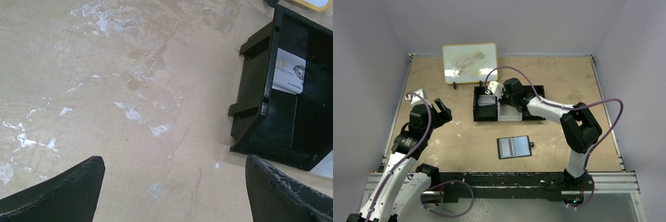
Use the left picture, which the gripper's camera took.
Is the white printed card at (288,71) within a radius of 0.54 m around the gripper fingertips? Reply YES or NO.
YES.
